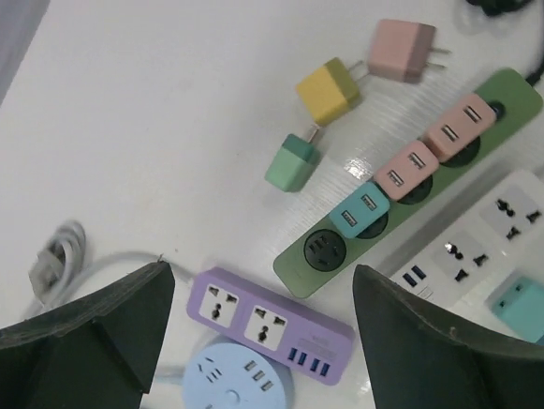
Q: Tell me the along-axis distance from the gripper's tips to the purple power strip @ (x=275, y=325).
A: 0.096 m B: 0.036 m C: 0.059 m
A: C
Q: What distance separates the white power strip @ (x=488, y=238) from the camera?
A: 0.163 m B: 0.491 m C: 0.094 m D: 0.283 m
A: D
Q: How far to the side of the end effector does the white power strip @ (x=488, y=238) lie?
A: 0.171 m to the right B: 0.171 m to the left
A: A
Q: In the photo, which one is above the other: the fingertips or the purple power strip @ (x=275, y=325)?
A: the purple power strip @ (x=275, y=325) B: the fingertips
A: B
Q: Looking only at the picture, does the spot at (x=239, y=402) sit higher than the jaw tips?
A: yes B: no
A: B
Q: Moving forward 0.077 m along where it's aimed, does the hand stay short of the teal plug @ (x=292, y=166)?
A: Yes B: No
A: A
